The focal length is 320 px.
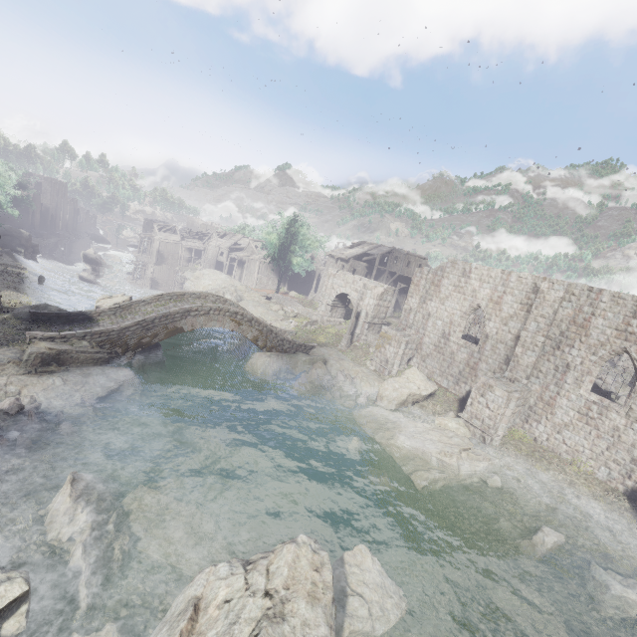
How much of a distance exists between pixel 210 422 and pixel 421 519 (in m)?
11.6

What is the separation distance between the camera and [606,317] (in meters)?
17.6

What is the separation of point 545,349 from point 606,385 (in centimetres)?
877

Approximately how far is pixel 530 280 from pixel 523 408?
8.26m

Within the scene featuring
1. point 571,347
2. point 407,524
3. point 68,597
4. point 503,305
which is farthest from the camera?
point 503,305

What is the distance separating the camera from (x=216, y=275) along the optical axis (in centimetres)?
5459

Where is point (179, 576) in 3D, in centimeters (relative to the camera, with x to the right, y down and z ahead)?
(-418, 778, 959)

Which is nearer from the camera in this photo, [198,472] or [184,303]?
[198,472]

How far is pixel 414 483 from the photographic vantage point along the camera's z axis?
15969 mm

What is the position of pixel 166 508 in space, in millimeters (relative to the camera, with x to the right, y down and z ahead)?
(-5428, 6781, 11391)

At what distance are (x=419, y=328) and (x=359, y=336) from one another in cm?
633

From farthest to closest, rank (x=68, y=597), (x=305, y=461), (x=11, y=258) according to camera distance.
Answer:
1. (x=11, y=258)
2. (x=305, y=461)
3. (x=68, y=597)

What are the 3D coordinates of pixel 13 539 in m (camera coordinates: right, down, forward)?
(-8.30, 6.02, 8.66)

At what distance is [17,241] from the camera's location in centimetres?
4522

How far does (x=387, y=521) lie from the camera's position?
44.6 ft

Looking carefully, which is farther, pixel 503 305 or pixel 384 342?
pixel 384 342

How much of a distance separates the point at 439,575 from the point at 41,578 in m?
12.3

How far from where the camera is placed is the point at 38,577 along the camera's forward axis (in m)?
8.12

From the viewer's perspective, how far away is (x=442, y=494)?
609 inches

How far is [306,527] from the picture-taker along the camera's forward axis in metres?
12.6

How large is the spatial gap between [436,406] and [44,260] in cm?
5829

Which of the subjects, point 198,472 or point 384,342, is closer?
point 198,472

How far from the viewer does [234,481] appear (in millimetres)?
14031
